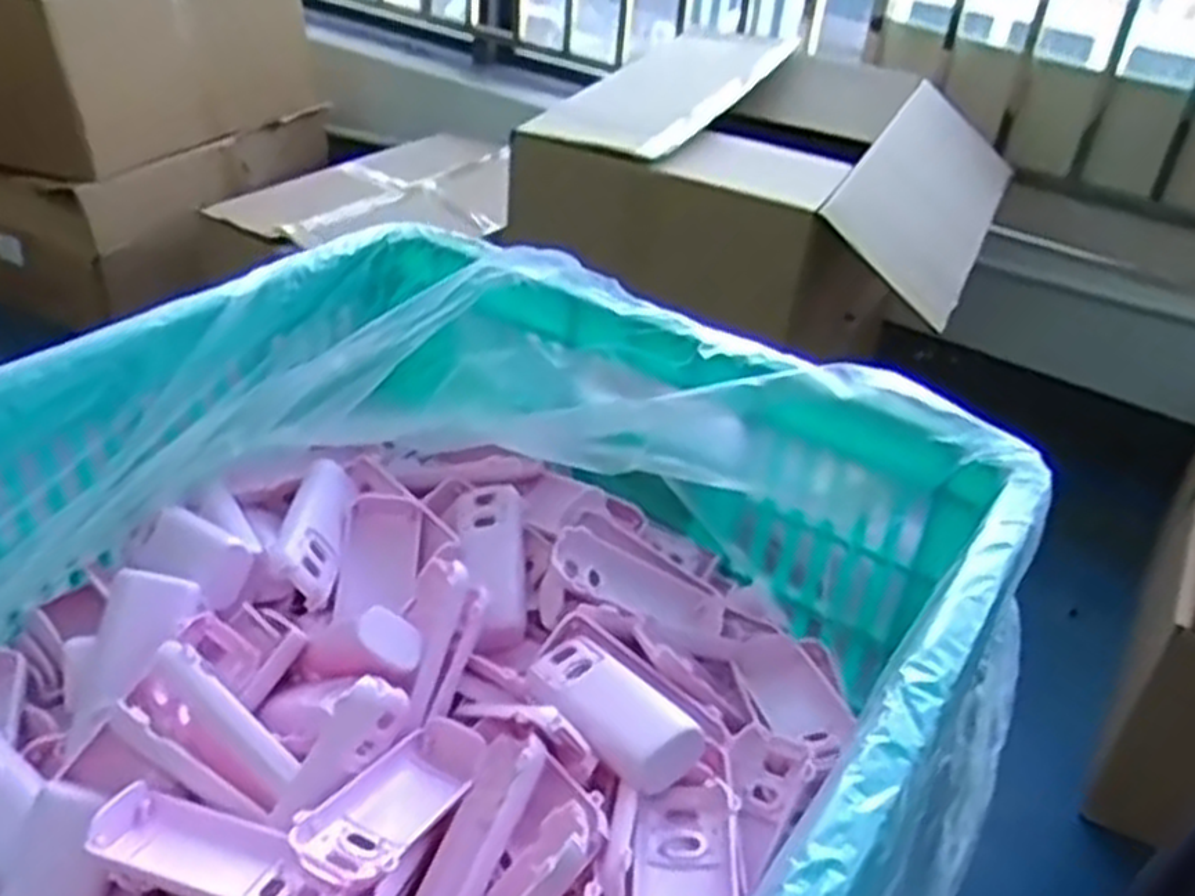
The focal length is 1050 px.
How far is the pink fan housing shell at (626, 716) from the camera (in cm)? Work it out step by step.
Edges: (552, 648), (685, 775)
True size ≈ 9.0 cm
Size in the image = √((685 − 552)² + (775 − 648)²) = 184 px
Distance = focal length × true size ÷ size in the image = 1050 × 9.0 ÷ 184 = 51.4 cm
